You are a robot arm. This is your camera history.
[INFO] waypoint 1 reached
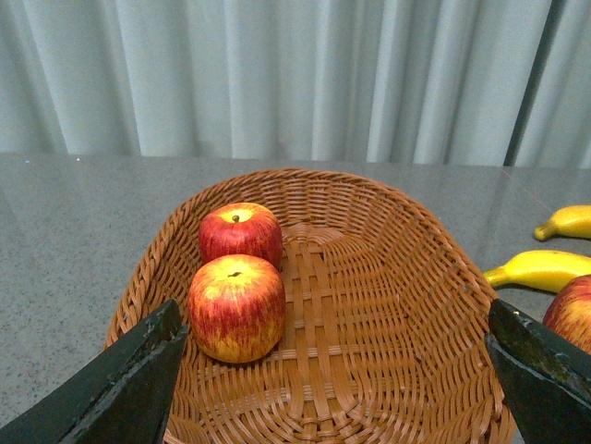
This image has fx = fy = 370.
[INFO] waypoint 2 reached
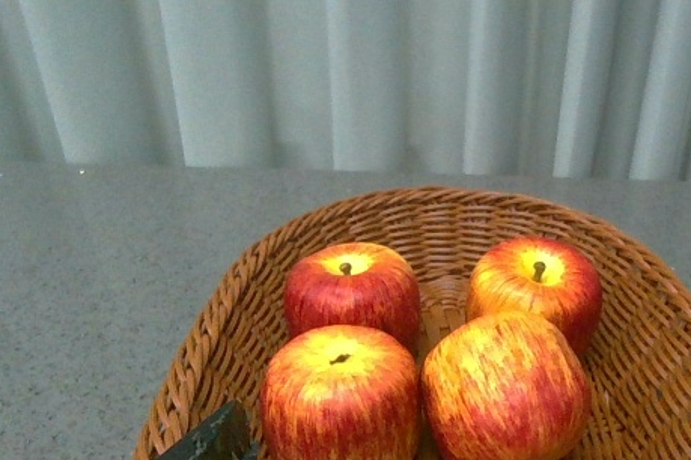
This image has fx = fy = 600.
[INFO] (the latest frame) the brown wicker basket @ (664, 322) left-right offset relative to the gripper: Right by 4.2 in
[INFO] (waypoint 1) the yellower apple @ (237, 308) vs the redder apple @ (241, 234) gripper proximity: The yellower apple
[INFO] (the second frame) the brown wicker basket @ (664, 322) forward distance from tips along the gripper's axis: 6.9 in
